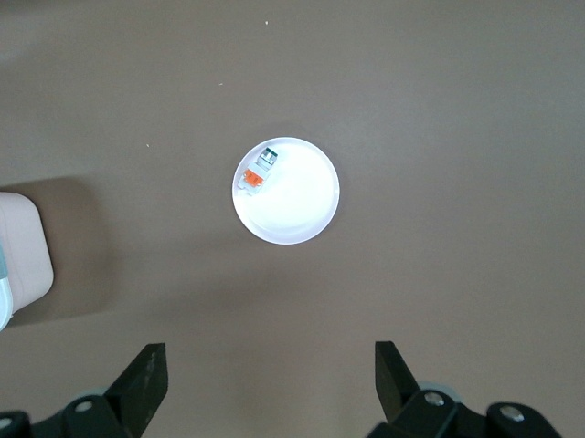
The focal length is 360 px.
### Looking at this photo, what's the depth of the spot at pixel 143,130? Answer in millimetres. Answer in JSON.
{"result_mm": 621}

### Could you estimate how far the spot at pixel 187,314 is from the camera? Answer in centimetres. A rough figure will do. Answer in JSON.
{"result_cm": 66}

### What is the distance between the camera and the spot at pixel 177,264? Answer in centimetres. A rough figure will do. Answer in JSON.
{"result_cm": 65}

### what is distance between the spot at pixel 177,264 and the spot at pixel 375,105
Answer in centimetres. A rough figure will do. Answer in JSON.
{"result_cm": 45}

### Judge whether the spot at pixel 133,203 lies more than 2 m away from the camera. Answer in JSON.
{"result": false}

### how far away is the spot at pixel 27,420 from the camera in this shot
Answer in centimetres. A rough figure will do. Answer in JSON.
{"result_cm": 10}

